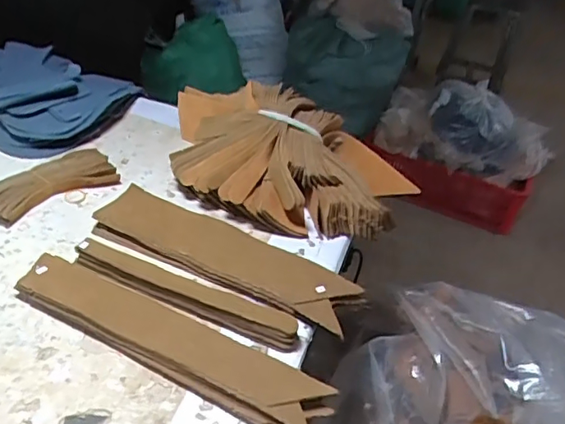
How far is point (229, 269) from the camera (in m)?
0.47
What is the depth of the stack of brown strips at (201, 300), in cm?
43.8
